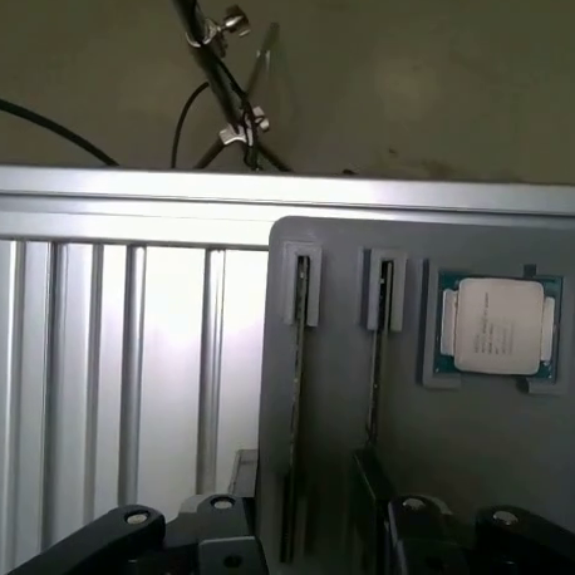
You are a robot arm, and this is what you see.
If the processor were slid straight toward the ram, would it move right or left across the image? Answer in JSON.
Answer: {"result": "left"}
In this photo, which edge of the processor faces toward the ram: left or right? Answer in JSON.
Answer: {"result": "left"}
